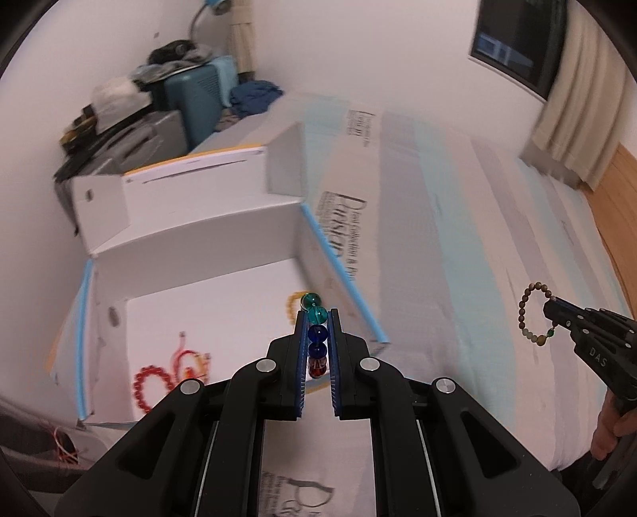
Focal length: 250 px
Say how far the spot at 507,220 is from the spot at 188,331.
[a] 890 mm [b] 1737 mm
[a] 890 mm
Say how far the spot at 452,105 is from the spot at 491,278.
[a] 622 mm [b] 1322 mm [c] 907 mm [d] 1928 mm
[c] 907 mm
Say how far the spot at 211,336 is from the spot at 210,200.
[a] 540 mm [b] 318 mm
[b] 318 mm
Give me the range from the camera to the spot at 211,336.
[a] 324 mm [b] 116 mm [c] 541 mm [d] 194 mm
[a] 324 mm
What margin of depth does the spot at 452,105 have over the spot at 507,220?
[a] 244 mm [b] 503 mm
[a] 244 mm
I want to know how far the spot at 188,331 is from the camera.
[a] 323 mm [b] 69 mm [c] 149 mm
[a] 323 mm
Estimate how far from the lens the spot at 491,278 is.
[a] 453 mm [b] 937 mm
[a] 453 mm
